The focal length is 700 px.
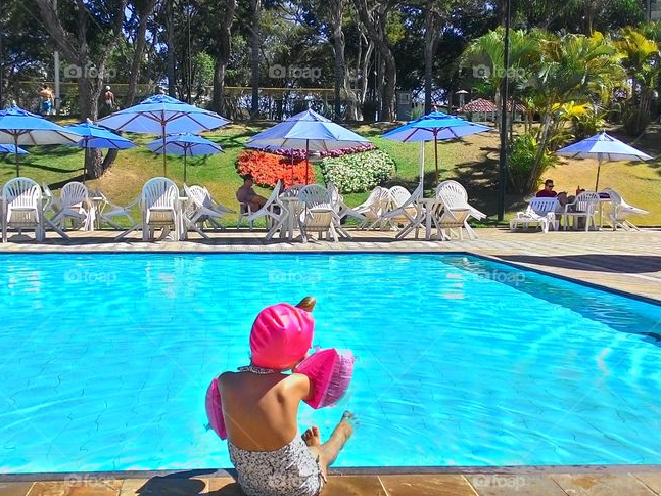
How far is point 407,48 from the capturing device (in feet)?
141

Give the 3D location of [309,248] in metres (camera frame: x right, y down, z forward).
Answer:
(-0.35, 0.00, 11.36)

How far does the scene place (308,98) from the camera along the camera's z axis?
30763mm

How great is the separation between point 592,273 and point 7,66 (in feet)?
137

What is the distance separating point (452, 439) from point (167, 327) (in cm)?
304

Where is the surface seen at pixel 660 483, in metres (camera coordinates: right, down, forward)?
(1.17, 0.84, 2.60)

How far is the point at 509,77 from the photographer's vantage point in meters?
20.0

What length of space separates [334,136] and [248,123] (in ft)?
43.1

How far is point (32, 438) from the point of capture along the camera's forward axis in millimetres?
3444

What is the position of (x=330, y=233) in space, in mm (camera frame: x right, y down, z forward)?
(-9, -265, 13025)

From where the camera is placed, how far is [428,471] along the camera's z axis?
2661 mm

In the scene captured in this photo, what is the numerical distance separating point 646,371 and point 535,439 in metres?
1.71

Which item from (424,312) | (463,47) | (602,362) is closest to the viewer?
(602,362)

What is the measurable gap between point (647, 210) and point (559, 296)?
13.6m

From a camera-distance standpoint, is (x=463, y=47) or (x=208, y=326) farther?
(x=463, y=47)

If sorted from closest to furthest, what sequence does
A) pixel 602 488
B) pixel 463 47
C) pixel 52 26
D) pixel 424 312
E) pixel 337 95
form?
pixel 602 488 < pixel 424 312 < pixel 52 26 < pixel 337 95 < pixel 463 47

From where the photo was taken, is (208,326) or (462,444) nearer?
(462,444)

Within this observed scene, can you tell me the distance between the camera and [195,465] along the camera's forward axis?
10.7 ft

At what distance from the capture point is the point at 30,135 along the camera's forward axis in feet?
45.4

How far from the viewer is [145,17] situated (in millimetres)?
20173

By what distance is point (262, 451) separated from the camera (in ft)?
7.66

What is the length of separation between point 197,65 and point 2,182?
2500 cm
